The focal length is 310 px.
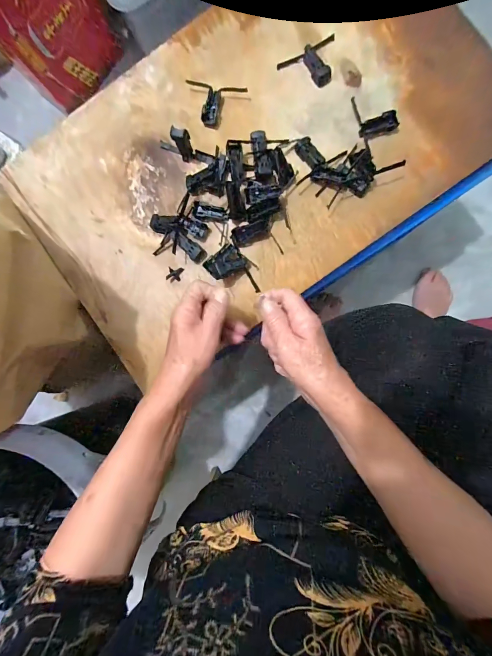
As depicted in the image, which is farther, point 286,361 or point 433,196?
point 433,196

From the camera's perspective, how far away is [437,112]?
0.405m

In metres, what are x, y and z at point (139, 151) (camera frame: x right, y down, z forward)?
(-0.149, -0.248, 0.434)

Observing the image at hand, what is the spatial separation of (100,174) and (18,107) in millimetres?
620

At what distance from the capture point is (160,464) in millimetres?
311

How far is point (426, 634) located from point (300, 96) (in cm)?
57.0

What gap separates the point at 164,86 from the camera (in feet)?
1.423

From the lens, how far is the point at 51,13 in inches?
23.25

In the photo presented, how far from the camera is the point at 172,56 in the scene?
430mm

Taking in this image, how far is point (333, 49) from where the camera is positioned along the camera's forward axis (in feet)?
1.367

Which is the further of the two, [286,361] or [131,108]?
[131,108]

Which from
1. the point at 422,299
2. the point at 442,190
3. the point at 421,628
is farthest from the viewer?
the point at 422,299

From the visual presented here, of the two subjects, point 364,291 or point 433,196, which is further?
point 364,291

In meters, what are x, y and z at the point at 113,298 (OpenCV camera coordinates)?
(-0.187, -0.041, 0.435)

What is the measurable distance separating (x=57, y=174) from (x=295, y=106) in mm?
348

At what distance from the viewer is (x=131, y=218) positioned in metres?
0.437

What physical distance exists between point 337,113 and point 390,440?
1.370 feet

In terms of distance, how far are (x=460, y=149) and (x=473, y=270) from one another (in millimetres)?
409

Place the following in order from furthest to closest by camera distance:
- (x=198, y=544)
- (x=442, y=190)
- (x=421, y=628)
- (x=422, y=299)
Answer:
(x=422, y=299) → (x=442, y=190) → (x=198, y=544) → (x=421, y=628)

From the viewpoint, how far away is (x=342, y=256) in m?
0.419

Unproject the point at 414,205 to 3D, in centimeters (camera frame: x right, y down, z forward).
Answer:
(22.7, -16.5, 41.6)

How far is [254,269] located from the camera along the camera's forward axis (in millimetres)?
426

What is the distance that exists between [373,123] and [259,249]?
8.61 inches
